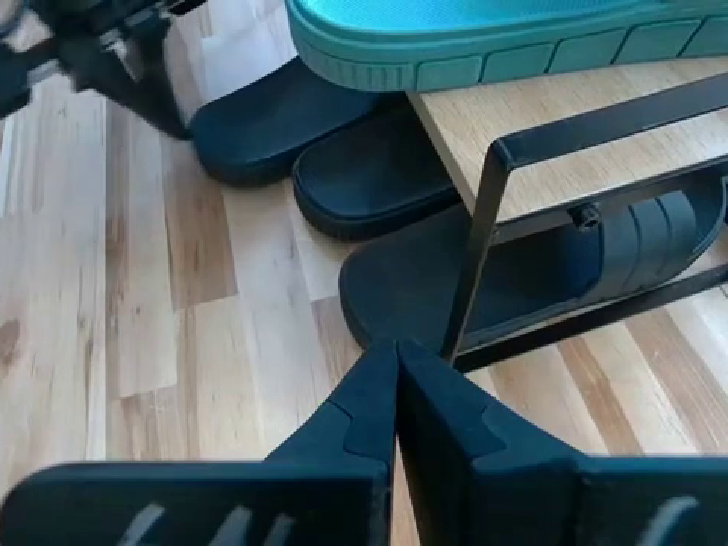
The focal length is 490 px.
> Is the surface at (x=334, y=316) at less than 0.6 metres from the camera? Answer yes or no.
yes
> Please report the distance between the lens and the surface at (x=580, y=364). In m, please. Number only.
0.287
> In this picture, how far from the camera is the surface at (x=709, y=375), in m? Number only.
0.279
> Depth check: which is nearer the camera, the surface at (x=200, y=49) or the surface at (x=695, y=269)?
surface at (x=695, y=269)
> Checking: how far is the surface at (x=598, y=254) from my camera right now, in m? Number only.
0.274
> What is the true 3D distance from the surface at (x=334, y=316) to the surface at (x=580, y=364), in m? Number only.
0.148
